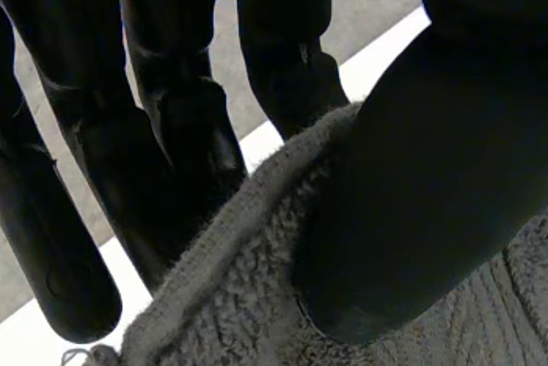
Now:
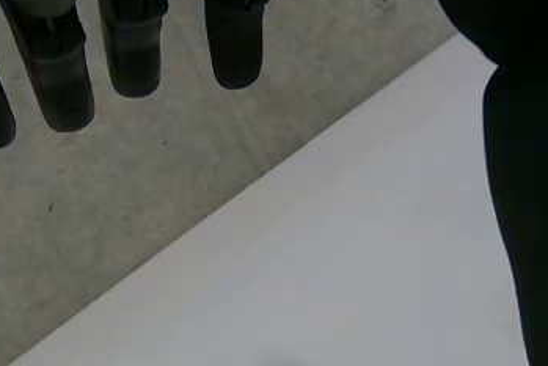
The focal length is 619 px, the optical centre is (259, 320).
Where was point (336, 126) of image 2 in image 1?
[371, 49]
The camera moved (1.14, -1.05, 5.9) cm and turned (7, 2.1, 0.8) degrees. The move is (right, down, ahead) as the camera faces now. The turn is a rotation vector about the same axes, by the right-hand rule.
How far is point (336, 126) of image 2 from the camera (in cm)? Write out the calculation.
In image 1: (371, 49)
Lens distortion: small
Corrected for the turn = (371, 49) rotated by (-7, -2.1, -0.8) degrees = (340, 135)
Parallax in y = 135 - 126 = 9 px, too small to triangulate
Depth: about 67.2 cm
